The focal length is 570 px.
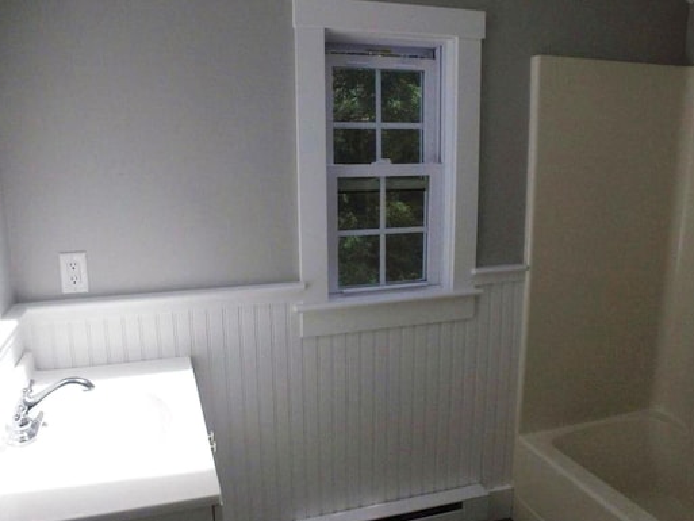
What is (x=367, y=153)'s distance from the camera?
2.09 m

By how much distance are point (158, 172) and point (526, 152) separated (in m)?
1.35

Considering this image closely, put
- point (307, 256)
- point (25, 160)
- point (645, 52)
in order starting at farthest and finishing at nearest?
point (645, 52)
point (307, 256)
point (25, 160)

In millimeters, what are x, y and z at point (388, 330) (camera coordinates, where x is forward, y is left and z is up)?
(2108, -156, -261)

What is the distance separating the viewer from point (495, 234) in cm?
221

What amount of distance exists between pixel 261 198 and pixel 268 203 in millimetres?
29

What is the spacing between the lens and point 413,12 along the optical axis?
1.92 m

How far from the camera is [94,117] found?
5.56ft

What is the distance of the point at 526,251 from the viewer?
2.24 metres

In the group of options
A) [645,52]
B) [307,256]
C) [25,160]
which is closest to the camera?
[25,160]

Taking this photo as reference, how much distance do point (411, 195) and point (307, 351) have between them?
71cm

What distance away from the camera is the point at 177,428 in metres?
1.33

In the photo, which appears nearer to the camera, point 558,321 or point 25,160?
point 25,160

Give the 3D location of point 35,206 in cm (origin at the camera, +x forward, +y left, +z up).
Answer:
(168, 92, 16)

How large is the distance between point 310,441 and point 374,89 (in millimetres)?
1303

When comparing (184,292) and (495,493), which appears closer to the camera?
(184,292)

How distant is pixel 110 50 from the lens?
5.50ft

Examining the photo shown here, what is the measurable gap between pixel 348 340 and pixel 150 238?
77cm

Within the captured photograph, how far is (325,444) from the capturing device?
210cm

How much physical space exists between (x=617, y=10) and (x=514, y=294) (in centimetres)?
118

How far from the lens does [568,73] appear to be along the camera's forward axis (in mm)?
2156

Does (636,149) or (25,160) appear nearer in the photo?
(25,160)

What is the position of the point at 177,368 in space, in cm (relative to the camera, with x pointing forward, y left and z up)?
(174, 52, -33)
